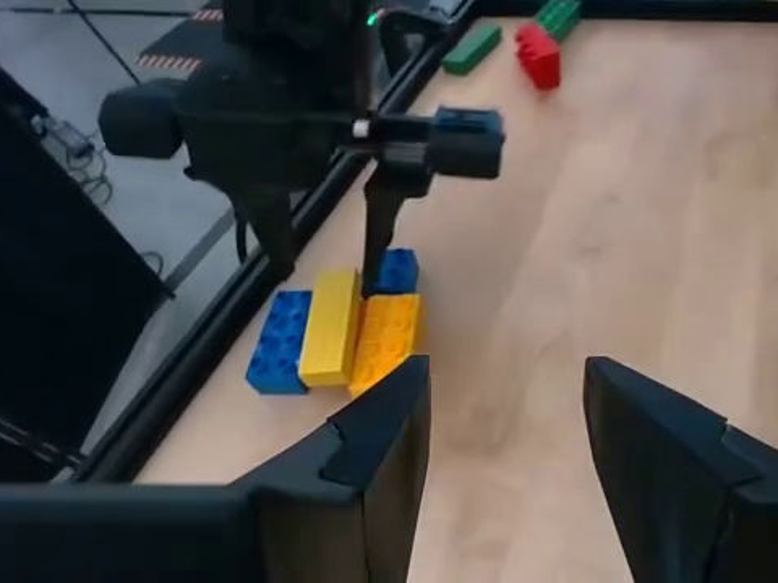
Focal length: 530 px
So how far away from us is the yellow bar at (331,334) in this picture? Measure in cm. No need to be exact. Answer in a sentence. The distance between the lens and the yellow bar at (331,334) is 28 centimetres.
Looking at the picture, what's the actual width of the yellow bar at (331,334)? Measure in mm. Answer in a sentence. Width-wise, the yellow bar at (331,334) comes in at 28 millimetres.
